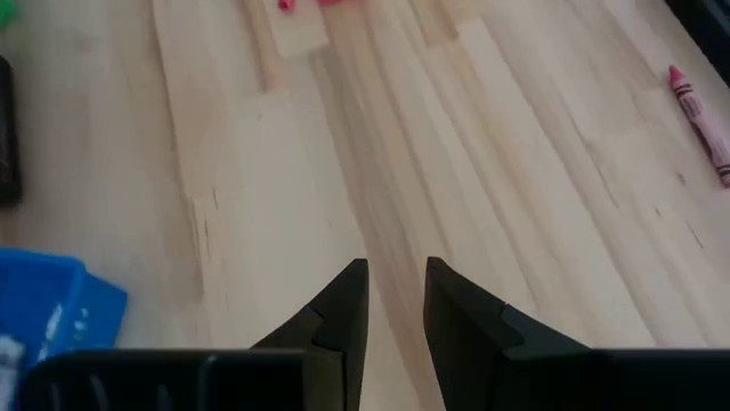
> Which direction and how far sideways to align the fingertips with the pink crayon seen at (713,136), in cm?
22.4 cm to the right.
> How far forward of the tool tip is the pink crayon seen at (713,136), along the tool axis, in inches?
5.9 in.
